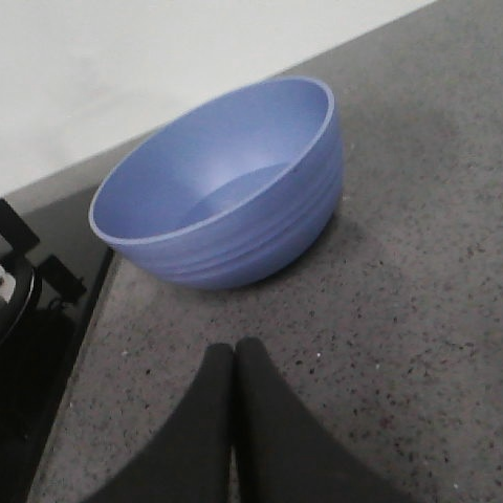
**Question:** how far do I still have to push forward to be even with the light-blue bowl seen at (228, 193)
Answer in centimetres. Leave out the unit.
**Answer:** 24.1

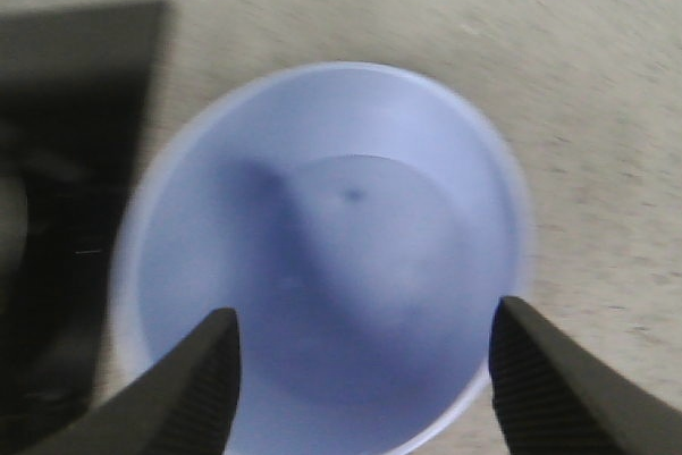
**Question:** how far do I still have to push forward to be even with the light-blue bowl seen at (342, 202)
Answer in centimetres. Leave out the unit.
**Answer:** 14.9

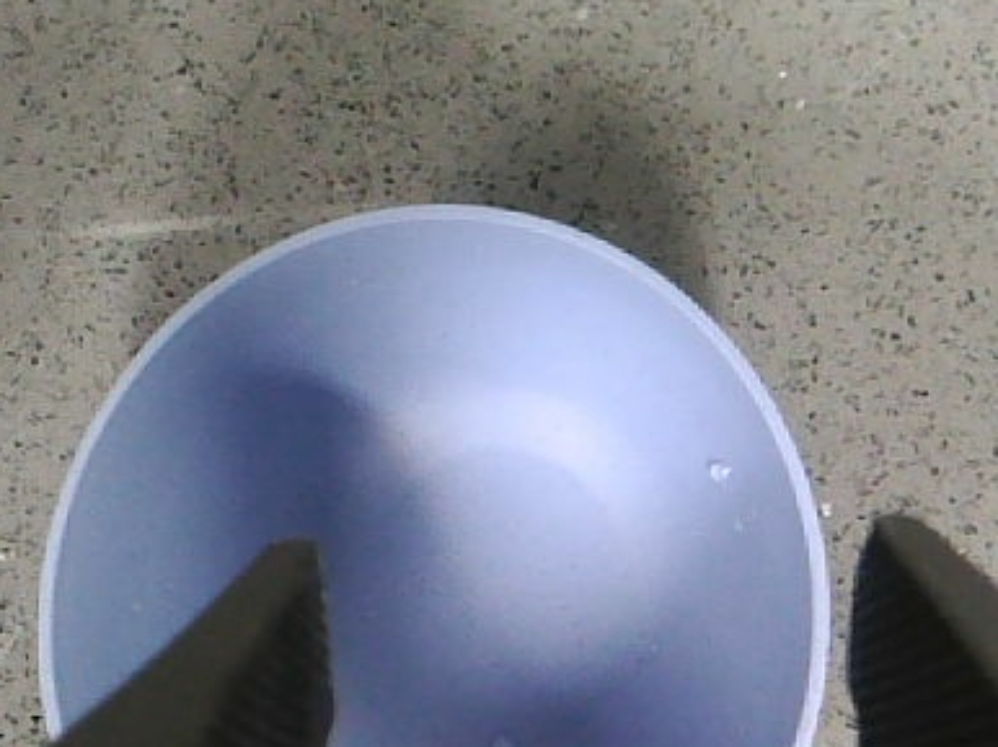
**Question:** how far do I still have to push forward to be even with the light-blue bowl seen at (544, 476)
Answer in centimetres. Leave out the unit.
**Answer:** 16.3

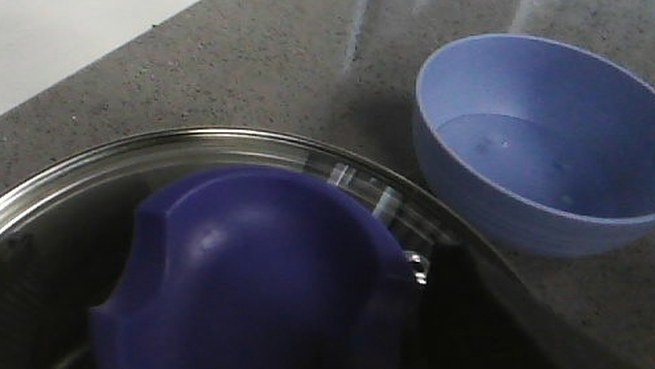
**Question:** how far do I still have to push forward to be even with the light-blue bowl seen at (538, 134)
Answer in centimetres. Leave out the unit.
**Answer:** 28.9

